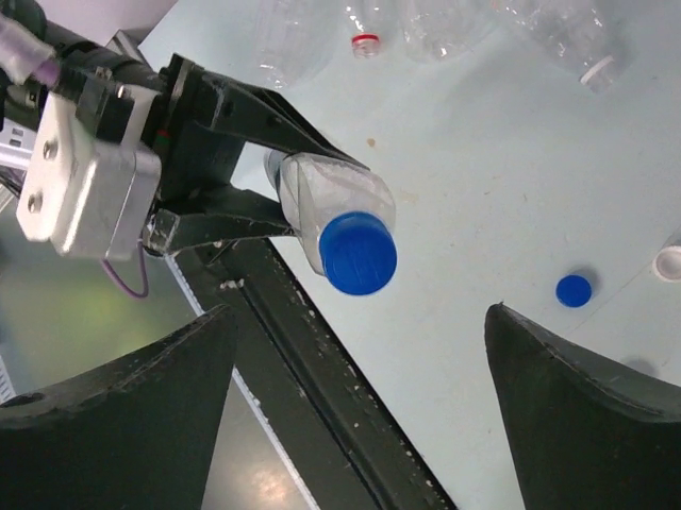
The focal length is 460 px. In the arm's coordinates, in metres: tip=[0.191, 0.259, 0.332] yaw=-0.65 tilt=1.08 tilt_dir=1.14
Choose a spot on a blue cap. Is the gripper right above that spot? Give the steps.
Blue cap: pixel (359, 255)
Going straight down, the gripper lands at: (488, 318)
Gap right in the image ~ -0.009 m
Gap up in the image ~ 0.022 m
Image right, in the arm's axes = (cos(yaw), sin(yaw)) = (cos(-0.65), sin(-0.65)) = (0.796, -0.605)
Image up, in the arm's axes = (-sin(yaw), cos(yaw)) = (0.605, 0.796)
Move = gap right * image right + gap up * image up = -0.009 * (0.796, -0.605) + 0.022 * (0.605, 0.796) = (0.006, 0.023) m
Goal = tip + move = (0.191, 0.259) + (0.006, 0.023) = (0.197, 0.282) m
Length of the move = sqrt(0.006**2 + 0.023**2) = 0.024 m
Lined up (within 0.02 m)? 0.024 >= 0.02, so no
